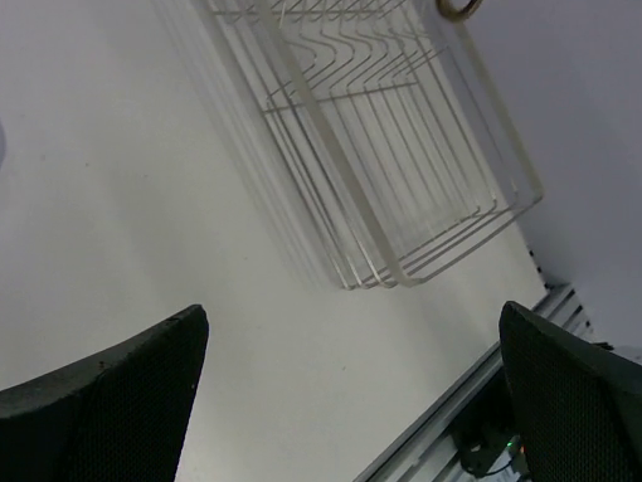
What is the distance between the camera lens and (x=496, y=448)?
1.806ft

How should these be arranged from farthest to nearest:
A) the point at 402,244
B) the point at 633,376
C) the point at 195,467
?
1. the point at 402,244
2. the point at 195,467
3. the point at 633,376

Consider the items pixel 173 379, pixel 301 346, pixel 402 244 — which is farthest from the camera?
pixel 402 244

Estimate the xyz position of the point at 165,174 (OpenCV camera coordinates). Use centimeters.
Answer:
(-13.3, -5.7, 43.4)

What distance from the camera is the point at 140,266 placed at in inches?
15.67

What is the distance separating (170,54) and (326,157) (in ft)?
0.61

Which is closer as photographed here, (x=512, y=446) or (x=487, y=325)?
(x=512, y=446)

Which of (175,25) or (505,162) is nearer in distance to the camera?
(175,25)

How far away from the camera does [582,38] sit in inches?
26.47

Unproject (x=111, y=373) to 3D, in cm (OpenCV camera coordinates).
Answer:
(-4.0, 2.5, 9.6)

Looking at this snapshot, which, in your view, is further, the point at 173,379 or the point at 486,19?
the point at 486,19

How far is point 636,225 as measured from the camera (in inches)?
27.48

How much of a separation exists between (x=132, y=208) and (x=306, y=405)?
0.23 m

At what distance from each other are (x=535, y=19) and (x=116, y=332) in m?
0.70

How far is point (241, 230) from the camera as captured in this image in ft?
1.51

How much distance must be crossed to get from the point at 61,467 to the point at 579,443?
9.2 centimetres

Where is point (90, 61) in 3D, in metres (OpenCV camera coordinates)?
(-0.193, -0.150, 0.427)

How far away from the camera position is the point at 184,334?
0.13m

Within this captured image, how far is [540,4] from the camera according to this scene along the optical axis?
697 mm

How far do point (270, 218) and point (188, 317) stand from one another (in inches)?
13.80

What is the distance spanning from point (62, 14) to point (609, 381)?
483mm

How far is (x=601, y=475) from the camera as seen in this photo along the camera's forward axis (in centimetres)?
8.3

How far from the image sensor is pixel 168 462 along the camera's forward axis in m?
0.12
